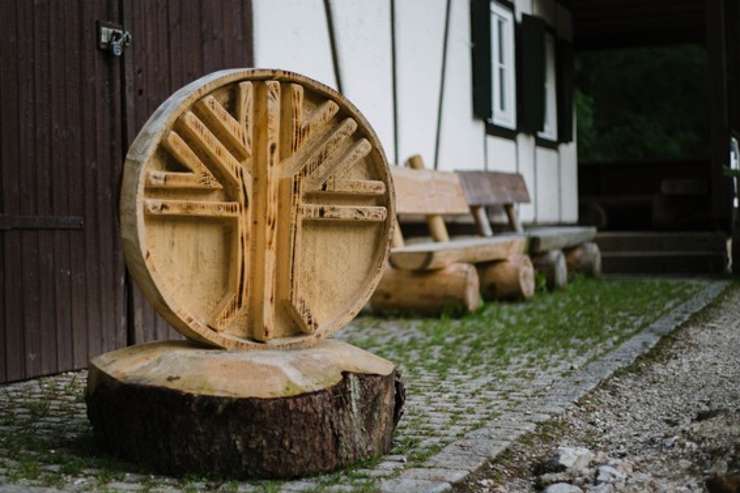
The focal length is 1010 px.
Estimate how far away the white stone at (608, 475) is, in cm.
302.7
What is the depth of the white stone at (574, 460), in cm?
314.8
